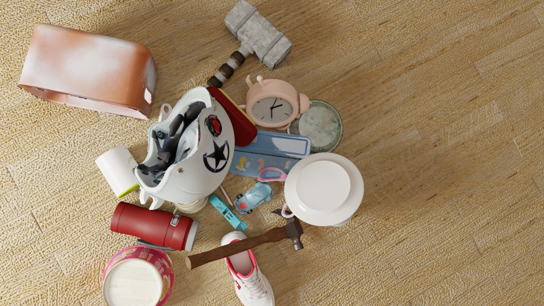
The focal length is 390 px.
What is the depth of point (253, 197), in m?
1.006
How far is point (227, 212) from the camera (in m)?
0.985
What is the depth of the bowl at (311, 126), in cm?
104.5
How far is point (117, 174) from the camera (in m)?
0.914
